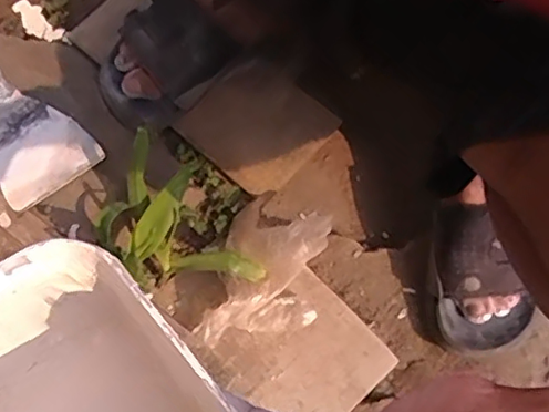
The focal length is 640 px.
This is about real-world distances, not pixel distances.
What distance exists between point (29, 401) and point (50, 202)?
307 mm

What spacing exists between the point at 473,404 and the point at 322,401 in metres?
0.385

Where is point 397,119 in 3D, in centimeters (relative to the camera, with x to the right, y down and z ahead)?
(14.2, -10.0, 74.4)

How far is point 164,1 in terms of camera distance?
0.658m

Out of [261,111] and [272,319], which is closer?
[272,319]

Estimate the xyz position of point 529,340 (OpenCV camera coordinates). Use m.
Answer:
(0.251, 0.132, 0.641)

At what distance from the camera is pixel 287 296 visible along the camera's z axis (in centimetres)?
61.9

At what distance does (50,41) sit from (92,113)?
0.445ft

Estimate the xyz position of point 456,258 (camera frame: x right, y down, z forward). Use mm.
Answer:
(169, 49, 603)

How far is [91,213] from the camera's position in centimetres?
57.9

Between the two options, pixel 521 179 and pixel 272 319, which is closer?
pixel 521 179

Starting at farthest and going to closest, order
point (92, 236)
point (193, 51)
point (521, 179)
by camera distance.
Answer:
1. point (193, 51)
2. point (92, 236)
3. point (521, 179)

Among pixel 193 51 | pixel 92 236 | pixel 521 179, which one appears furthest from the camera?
pixel 193 51

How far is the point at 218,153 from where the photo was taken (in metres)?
0.671

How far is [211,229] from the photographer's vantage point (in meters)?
0.648

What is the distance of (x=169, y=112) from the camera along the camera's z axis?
2.192 ft

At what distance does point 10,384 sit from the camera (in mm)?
308

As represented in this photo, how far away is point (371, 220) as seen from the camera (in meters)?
0.742

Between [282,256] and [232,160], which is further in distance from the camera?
[232,160]

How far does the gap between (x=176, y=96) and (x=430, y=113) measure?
291mm

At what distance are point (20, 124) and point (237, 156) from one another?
21.7 centimetres

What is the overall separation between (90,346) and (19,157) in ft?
1.060

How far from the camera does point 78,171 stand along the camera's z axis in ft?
1.926
